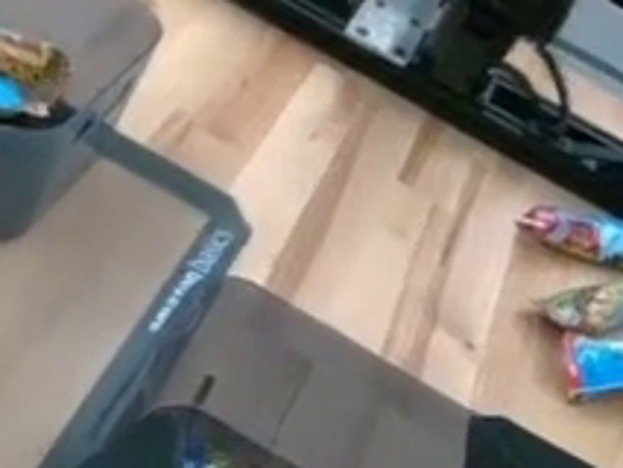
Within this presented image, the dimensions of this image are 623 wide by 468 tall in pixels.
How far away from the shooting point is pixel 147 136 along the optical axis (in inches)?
22.24

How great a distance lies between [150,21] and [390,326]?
210 millimetres

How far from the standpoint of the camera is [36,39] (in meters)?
0.534

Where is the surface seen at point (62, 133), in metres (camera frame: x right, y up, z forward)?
(-0.117, 0.047, 0.439)

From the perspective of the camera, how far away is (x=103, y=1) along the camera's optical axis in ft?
1.659

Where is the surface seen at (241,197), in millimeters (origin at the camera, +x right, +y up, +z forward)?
(-43, 21, 560)

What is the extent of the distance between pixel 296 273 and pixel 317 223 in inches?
1.91

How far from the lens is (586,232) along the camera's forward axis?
65.0 centimetres

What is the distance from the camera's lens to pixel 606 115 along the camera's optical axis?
789 millimetres

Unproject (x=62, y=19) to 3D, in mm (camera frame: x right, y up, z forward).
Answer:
(-138, 118, 521)

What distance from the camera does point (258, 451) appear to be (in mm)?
421

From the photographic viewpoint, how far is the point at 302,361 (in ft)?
1.420

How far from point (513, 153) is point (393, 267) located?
0.184 m

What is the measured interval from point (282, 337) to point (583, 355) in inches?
8.05

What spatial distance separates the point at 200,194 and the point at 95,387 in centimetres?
15.5

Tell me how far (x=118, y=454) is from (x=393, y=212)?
523 mm

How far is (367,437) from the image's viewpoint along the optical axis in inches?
16.71

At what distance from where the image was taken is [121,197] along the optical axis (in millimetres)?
519
